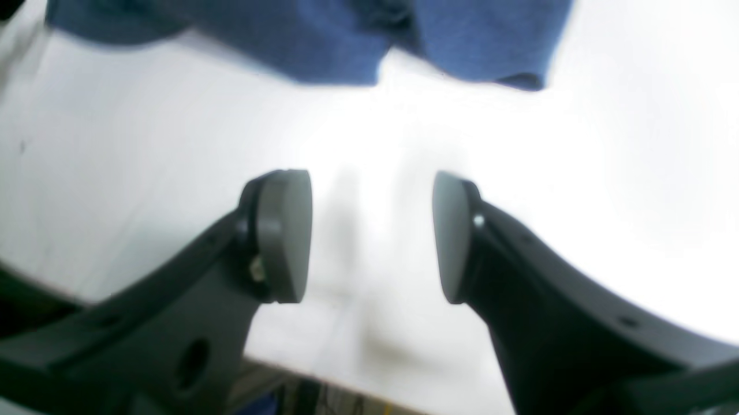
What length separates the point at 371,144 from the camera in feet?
0.697

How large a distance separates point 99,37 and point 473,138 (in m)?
0.325

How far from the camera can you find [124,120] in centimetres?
25.2

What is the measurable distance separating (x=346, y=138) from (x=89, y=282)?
218 millimetres

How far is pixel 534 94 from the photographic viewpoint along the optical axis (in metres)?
0.200

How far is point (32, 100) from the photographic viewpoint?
0.273 meters

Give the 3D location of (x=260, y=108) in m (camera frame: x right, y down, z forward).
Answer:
(-0.081, -0.073, 0.232)

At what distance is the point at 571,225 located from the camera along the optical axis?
182mm

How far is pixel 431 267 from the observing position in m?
0.192

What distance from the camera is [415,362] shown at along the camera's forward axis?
0.185 metres

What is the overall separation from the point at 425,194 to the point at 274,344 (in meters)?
0.135

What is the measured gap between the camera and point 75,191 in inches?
9.76

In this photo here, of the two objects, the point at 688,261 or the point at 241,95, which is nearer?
the point at 688,261

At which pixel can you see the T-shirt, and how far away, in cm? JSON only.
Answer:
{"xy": [323, 40], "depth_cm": 22.2}

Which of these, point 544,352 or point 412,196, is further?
point 412,196

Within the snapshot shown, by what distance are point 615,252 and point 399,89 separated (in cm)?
16.3

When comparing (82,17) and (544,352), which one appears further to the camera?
(82,17)

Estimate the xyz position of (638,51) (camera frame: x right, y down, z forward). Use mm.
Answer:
(165, -97, 192)
